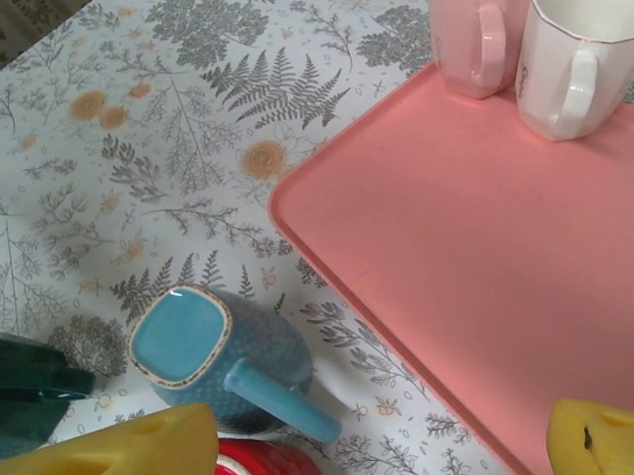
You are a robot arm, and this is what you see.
If things can only be pushed leftward in the camera's view, which of the lighter teal handle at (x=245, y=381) or the pale pink ceramic mug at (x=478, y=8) should be pushed to widen the gap between them?

the lighter teal handle

Rotate this image 180 degrees: would the lighter teal handle then appear higher than the pale pink ceramic mug?

yes

In a left-right flipped copy of this picture, which side would the lighter teal handle be on relative to the pale pink ceramic mug, left or right?

right

With scissors working down from the picture's top, which of the lighter teal handle or the pale pink ceramic mug do they reach first?

the pale pink ceramic mug

